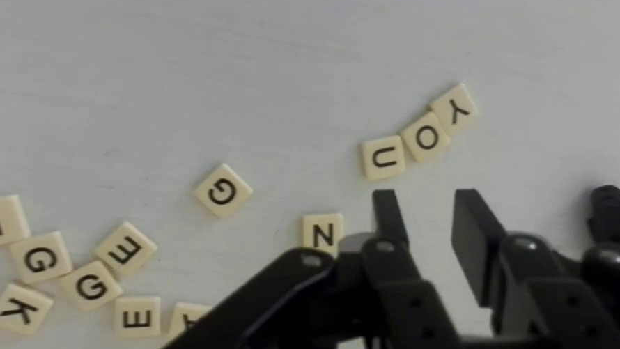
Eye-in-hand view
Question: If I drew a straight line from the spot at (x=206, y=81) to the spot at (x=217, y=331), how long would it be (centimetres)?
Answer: 13.5 cm

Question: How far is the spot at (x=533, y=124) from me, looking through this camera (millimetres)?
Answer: 247 mm

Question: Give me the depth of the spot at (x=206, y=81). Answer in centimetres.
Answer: 21.2 cm

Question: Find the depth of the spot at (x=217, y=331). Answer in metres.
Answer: 0.098 m

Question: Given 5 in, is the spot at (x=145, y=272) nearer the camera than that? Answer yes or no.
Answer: No

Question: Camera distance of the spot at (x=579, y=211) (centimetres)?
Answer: 26.7 cm

